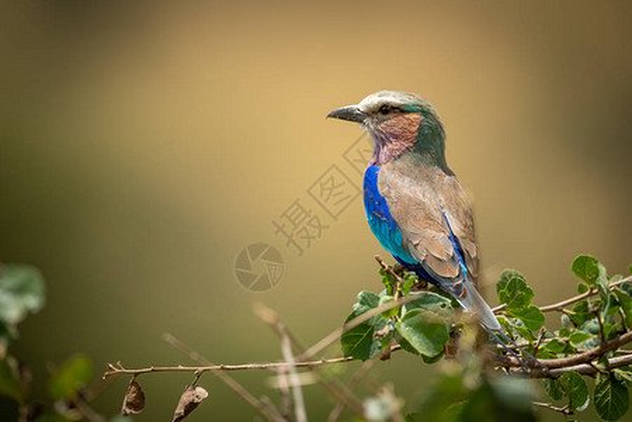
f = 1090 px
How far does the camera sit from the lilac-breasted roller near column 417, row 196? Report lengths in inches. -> It's 43.8 in away.
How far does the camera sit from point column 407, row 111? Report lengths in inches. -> It's 48.5 in away.
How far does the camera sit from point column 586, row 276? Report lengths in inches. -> It's 32.4 in away.
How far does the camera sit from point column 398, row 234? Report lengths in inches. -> It's 42.8 in away.
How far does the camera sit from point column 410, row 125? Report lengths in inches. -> It's 48.1 in away.
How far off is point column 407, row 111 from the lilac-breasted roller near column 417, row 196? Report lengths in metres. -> Straight line: 0.153 m.
